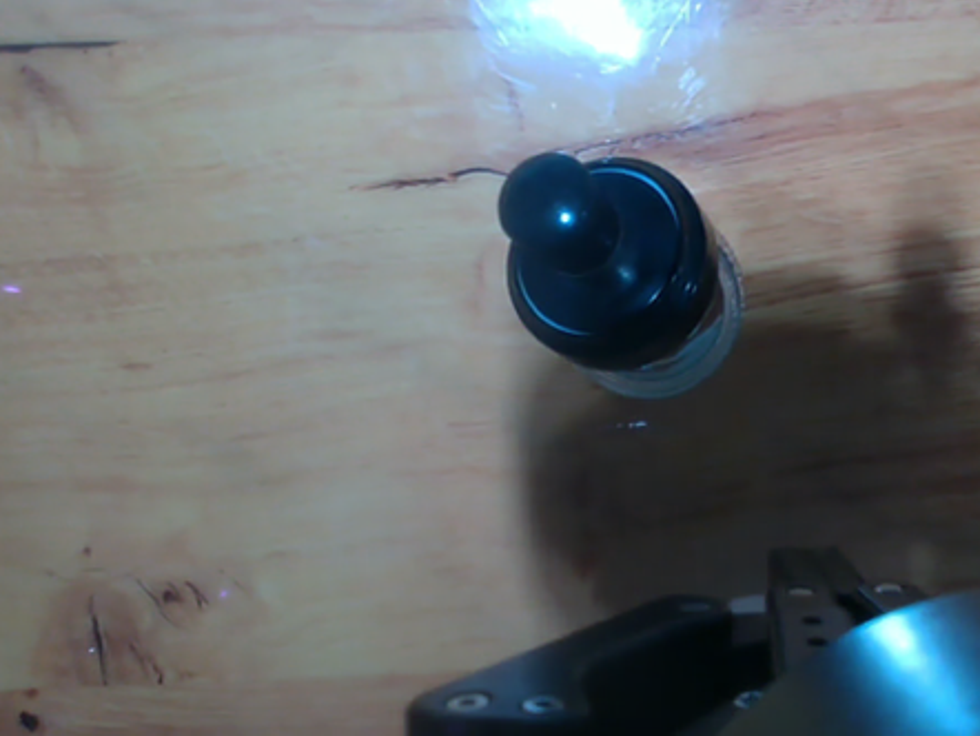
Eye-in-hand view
(1) Estimate the black lid's real width, not how big it looks in the image. I need it in inches.
Solution: 2.4 inches
(2) Find the distance between the black lid and the camera. I need it in inches.
Solution: 11.2 inches
